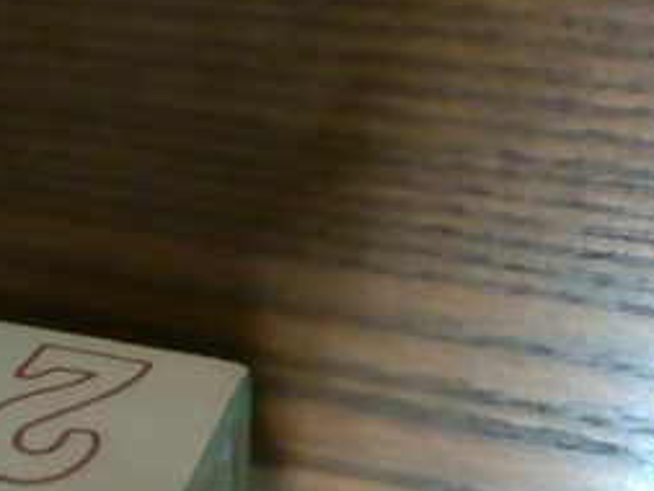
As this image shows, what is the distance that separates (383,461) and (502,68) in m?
0.047

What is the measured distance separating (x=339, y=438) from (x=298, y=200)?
0.098ft

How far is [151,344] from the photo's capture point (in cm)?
9.8

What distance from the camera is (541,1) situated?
0.077 metres

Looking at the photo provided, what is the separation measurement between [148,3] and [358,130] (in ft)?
0.079

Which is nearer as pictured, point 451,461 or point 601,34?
point 601,34

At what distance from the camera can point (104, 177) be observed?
90 mm

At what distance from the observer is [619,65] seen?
0.078 metres

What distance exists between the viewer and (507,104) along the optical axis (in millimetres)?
81

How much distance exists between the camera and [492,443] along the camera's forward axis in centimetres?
9.5

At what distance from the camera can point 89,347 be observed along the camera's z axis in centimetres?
9.2

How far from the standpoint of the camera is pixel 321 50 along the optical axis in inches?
3.20

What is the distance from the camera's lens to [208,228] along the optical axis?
0.091m

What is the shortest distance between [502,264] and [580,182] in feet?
0.037

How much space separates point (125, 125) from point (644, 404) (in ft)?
0.204

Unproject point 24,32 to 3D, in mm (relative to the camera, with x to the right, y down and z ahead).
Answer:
(-31, -22, 85)

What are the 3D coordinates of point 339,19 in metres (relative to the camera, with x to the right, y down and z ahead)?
(0.001, -0.021, 0.080)

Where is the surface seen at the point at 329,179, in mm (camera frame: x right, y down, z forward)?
(0, -7, 86)
